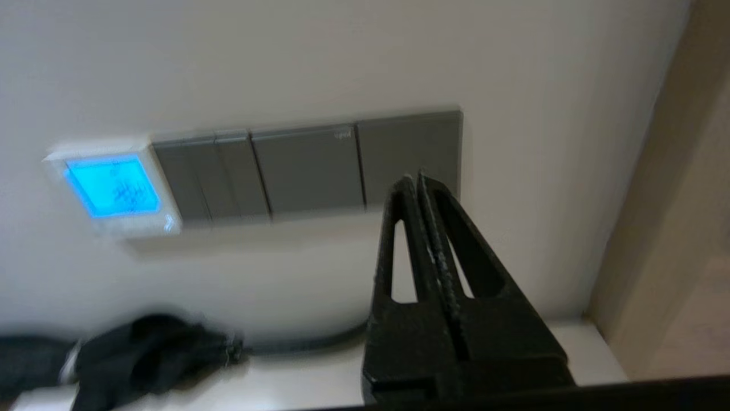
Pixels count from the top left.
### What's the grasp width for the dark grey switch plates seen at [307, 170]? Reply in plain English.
The dark grey switch plates seen at [307, 170]: about 8.4 centimeters.

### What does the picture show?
A black gripper points towards a pale wall with a row of dark grey panels and a small lit blue screen, with dark items lying below.

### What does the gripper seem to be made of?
Black plastic

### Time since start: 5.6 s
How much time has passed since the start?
5.6 s

